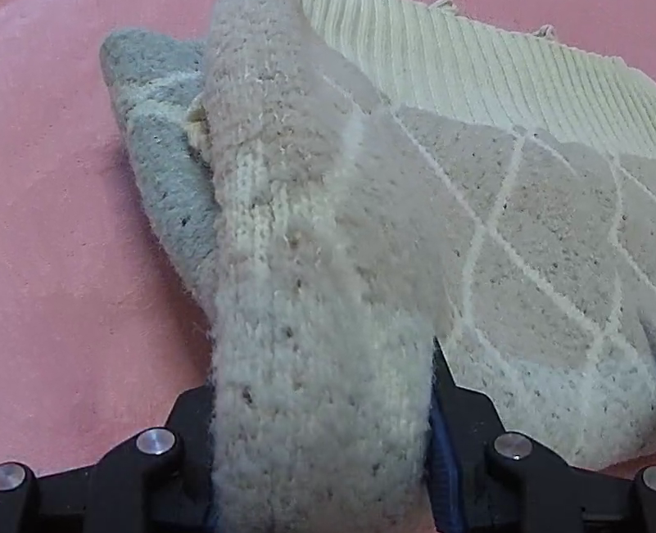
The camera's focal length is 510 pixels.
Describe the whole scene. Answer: A thick, fuzzy knitted item in cream, beige and grey lies on a pink surface, with pale crossing lines forming diamonds on part of it. A black gripper with silver round fasteners reaches in from the bottom, and a fold of the knit sits between its two jaws.
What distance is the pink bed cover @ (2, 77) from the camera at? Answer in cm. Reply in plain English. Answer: Measured from the camera, the pink bed cover @ (2, 77) is 21.3 cm away.
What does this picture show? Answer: It shows a black two-jawed gripper around a fold of a pale, patterned knitted item on a pink surface.
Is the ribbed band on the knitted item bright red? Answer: No, the ribbed band is cream.
